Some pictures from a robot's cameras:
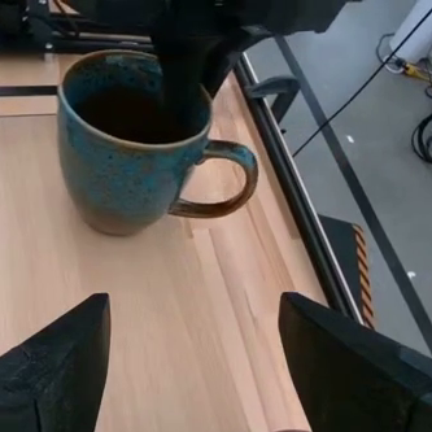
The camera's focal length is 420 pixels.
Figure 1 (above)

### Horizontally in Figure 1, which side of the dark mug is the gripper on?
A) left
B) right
B

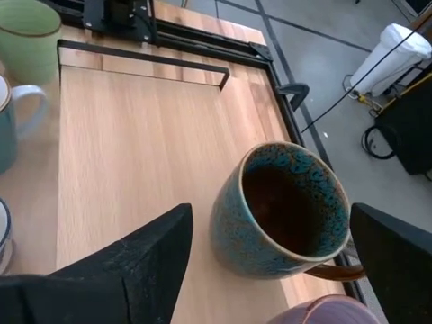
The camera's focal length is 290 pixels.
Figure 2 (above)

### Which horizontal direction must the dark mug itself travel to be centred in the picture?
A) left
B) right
A

